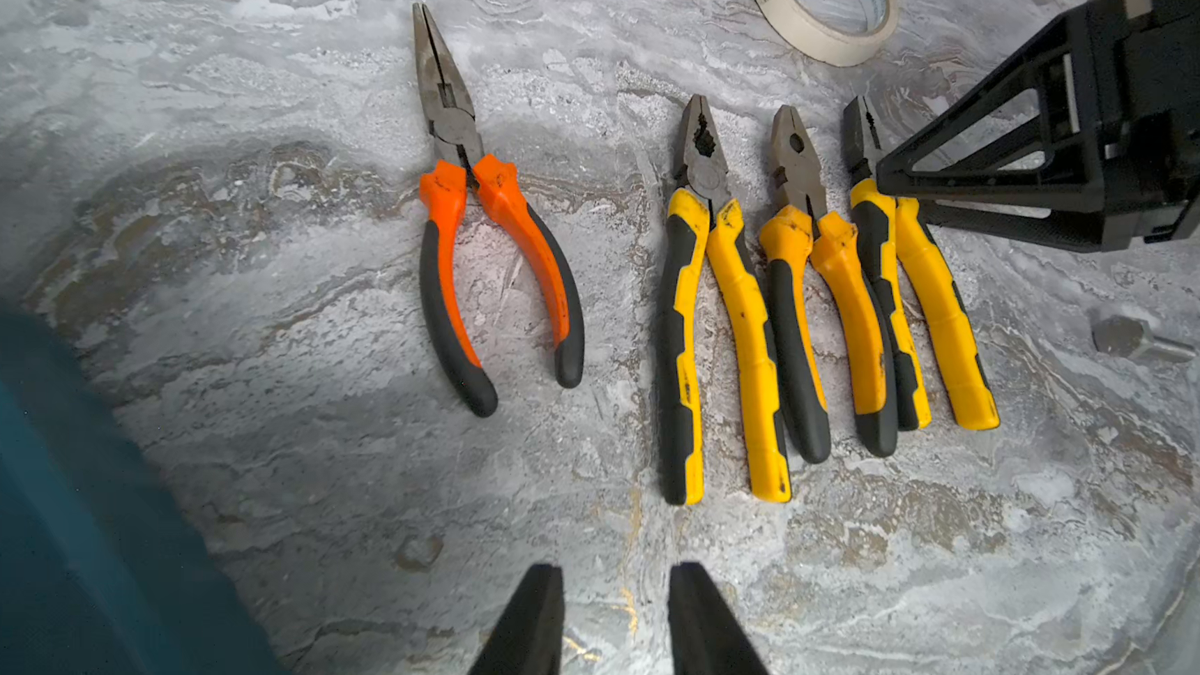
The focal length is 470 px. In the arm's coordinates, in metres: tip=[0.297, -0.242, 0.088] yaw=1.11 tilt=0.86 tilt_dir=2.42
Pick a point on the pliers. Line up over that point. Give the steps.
Pliers: at (466, 168)
Where the gripper would land: (553, 559)
Gap right in the picture ~ -0.043 m
Gap up in the picture ~ 0.135 m
Picture right, in the arm's axes = (cos(yaw), sin(yaw)) = (cos(1.11), sin(1.11)) = (0.445, 0.896)
Picture up, in the arm's axes = (-sin(yaw), cos(yaw)) = (-0.896, 0.445)
Move = gap right * picture right + gap up * picture up = -0.043 * (0.445, 0.896) + 0.135 * (-0.896, 0.445) = (-0.140, 0.022) m
Goal = tip + move = (0.297, -0.242) + (-0.140, 0.022) = (0.157, -0.220) m
Length of the move = sqrt((-0.140)**2 + 0.022**2) = 0.142 m
Already lined up (within 0.02 m)? 0.142 >= 0.02, so no
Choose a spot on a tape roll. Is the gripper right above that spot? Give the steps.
Tape roll: at (833, 46)
Where the gripper would land: (553, 559)
Gap right in the picture ~ 0.150 m
Gap up in the picture ~ 0.254 m
Picture right, in the arm's axes = (cos(yaw), sin(yaw)) = (cos(1.11), sin(1.11)) = (0.445, 0.896)
Picture up, in the arm's axes = (-sin(yaw), cos(yaw)) = (-0.896, 0.445)
Move = gap right * picture right + gap up * picture up = 0.150 * (0.445, 0.896) + 0.254 * (-0.896, 0.445) = (-0.161, 0.247) m
Goal = tip + move = (0.297, -0.242) + (-0.161, 0.247) = (0.136, 0.005) m
Length of the move = sqrt((-0.161)**2 + 0.247**2) = 0.295 m
Lined up (within 0.02 m)? 0.295 >= 0.02, so no
